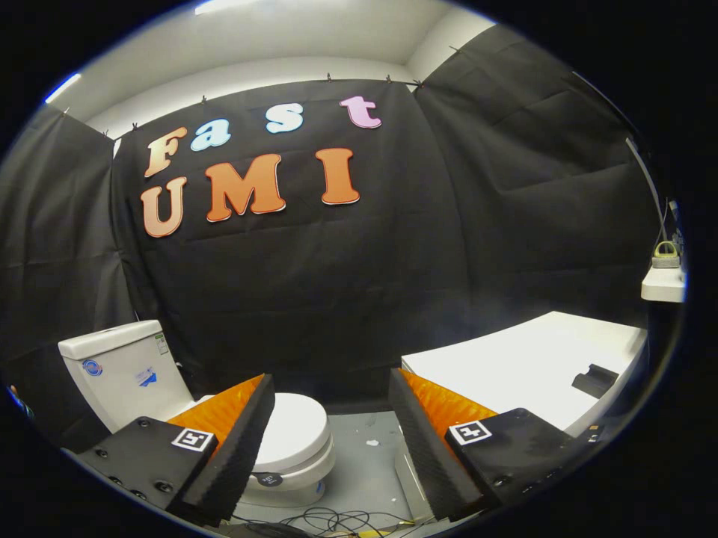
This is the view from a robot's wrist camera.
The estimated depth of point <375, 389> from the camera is 108.0cm.
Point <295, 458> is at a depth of 28.3cm.
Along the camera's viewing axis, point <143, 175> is 92.8cm out.
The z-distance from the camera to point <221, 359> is 103.5cm.
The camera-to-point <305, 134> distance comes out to 102.4cm.
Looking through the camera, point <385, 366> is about 108.5cm away.
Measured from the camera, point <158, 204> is 95.2cm away.
